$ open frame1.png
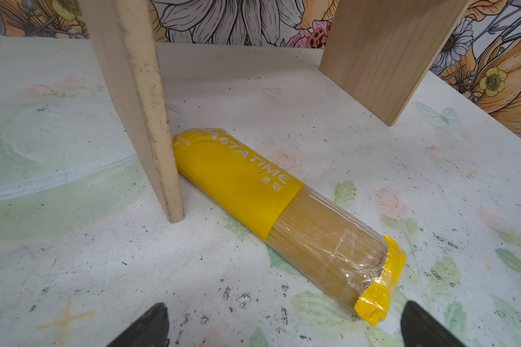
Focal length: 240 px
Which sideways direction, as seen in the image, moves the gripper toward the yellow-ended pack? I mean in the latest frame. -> right
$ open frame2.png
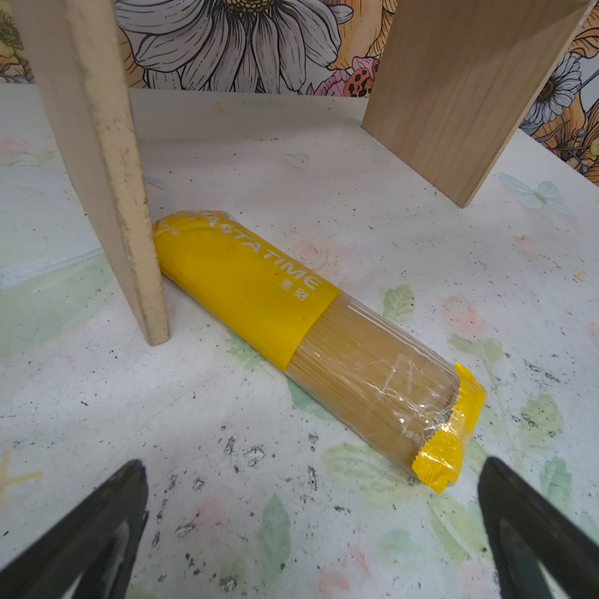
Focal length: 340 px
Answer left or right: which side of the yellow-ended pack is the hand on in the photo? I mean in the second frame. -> left
